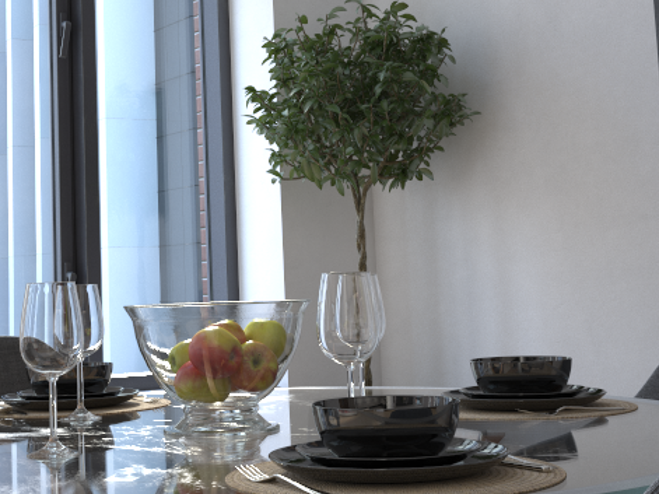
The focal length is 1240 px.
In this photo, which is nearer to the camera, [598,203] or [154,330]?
[154,330]

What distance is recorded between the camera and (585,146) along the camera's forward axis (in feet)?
13.7

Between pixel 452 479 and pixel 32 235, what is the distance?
3672mm

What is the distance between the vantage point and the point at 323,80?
4305mm

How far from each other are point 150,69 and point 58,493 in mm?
3941

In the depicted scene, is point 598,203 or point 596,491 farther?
point 598,203

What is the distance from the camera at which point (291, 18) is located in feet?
16.2

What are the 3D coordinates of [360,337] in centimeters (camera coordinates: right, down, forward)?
(4, 12, 161)

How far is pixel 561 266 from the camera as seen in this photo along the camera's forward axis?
14.0 feet

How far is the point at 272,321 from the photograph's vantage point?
1.75 metres

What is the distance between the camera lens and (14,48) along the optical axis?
4735 mm

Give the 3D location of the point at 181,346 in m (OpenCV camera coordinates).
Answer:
(-0.21, 0.14, 1.73)

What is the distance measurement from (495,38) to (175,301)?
168cm

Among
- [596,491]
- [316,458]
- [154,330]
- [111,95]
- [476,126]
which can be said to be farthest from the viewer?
[111,95]

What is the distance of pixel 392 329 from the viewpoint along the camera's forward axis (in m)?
5.03

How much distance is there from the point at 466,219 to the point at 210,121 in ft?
3.98

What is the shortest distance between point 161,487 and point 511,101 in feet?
10.9

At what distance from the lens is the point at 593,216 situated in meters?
4.15

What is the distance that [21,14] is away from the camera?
476 centimetres

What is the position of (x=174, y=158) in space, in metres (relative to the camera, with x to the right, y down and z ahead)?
(-0.65, -0.37, 5.12)

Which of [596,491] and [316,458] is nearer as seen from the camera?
[596,491]

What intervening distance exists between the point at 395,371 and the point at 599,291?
113cm

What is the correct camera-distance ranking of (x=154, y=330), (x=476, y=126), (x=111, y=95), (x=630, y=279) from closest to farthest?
1. (x=154, y=330)
2. (x=630, y=279)
3. (x=476, y=126)
4. (x=111, y=95)
